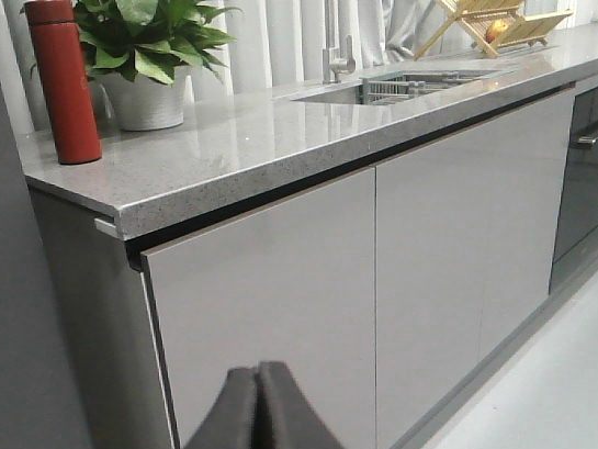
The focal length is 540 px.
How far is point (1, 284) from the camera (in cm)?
61.9
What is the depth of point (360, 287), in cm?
103.0
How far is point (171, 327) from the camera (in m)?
0.74
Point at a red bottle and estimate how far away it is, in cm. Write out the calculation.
Location: (64, 80)
Edges: (42, 85), (87, 75)
Size in the image = sqrt((87 - 42)**2 + (85 - 75)**2) = 46 px
Actual size ~ 6.6 cm
Distance = focal length * actual size / size in the image = 540 * 6.6 / 46 = 77.5 cm
